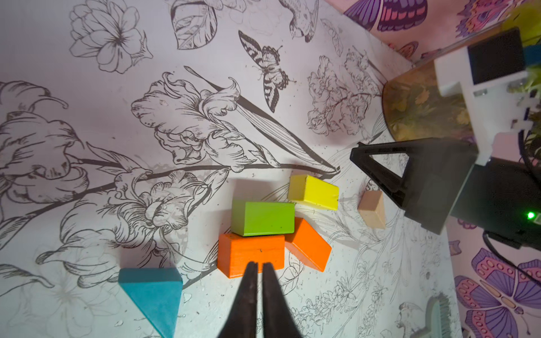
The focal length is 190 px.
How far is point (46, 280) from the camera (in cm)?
12.3
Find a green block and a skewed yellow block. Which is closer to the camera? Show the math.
Green block: pixel (258, 218), depth ≈ 18.1 cm
Skewed yellow block: pixel (312, 193), depth ≈ 22.5 cm
Comparison: 18.1 < 22.5
Answer: green block
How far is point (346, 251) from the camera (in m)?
0.291
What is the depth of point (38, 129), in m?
0.129
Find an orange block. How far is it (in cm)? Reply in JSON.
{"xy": [241, 250], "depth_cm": 16.8}
